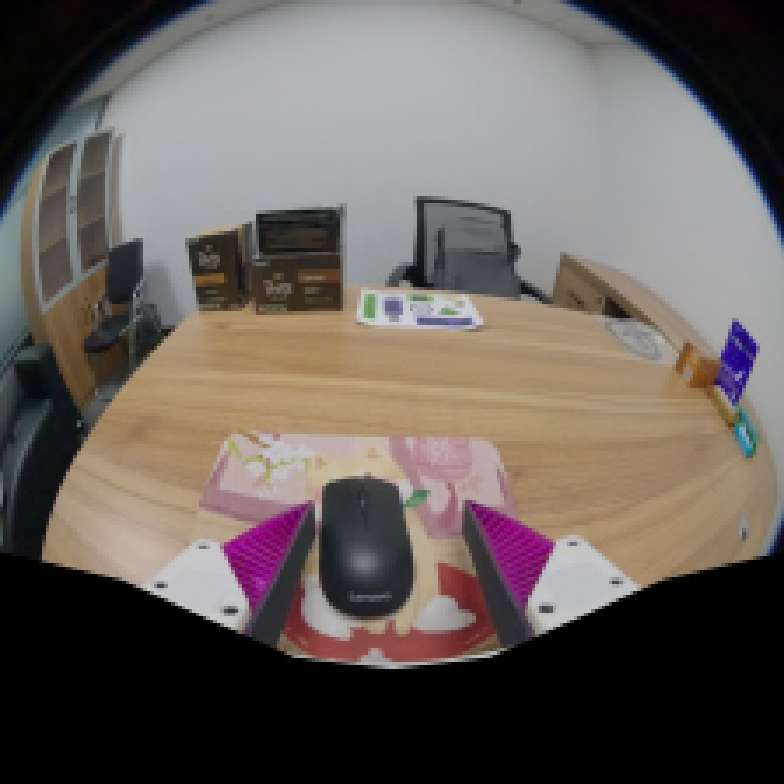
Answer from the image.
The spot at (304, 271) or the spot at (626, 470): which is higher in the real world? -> the spot at (304, 271)
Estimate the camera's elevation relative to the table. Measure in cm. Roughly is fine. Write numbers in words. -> twenty-two centimetres
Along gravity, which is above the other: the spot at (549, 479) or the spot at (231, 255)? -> the spot at (231, 255)
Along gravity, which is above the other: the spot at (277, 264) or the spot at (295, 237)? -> the spot at (295, 237)
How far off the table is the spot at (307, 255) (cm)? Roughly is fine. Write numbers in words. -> ten centimetres
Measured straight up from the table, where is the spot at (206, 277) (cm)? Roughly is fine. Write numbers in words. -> seven centimetres
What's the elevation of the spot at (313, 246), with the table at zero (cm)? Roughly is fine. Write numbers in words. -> eleven centimetres
